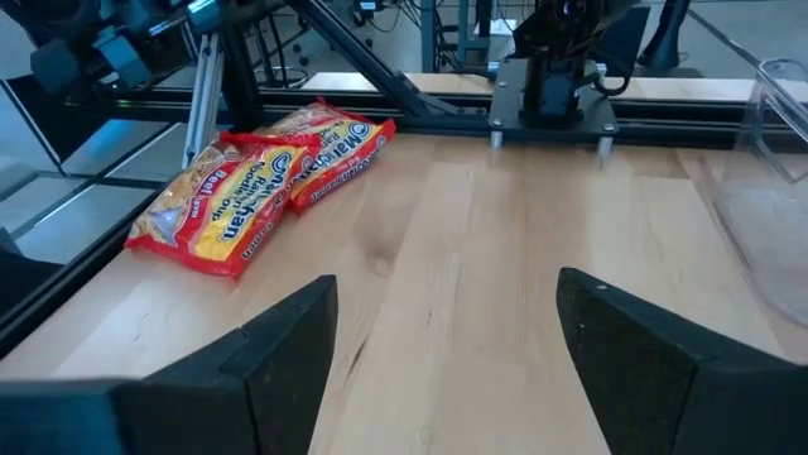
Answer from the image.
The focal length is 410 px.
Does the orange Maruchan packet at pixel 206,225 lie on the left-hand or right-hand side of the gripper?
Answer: Confirmed: left.
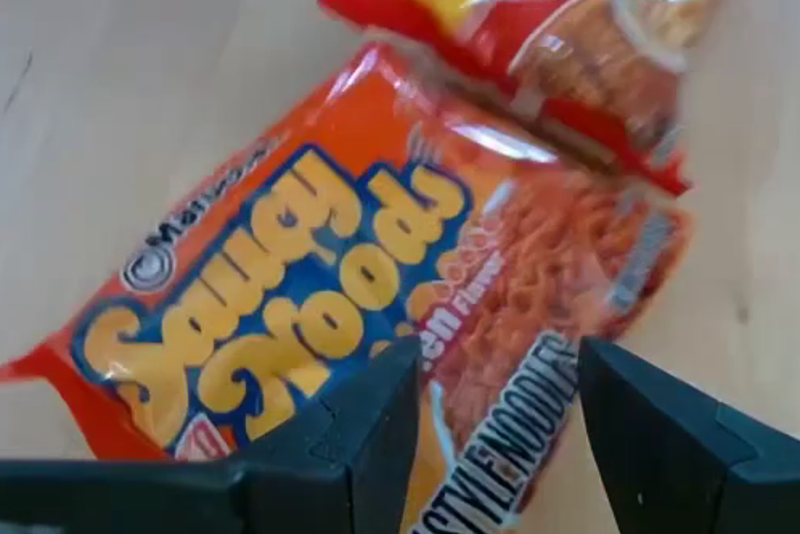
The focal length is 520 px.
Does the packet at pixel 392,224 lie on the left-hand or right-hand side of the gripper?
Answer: Confirmed: left.
